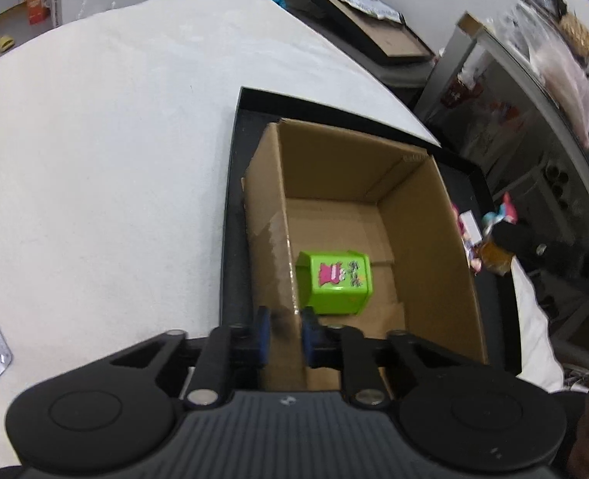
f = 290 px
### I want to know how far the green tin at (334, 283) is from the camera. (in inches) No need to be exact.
8 in

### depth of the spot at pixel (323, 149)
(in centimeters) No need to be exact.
21 cm

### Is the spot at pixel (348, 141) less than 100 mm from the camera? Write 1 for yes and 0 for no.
0

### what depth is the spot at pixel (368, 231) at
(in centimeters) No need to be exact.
27 cm

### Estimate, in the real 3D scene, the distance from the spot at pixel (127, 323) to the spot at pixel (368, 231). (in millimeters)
229 mm

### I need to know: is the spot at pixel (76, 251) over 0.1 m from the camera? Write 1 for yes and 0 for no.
1

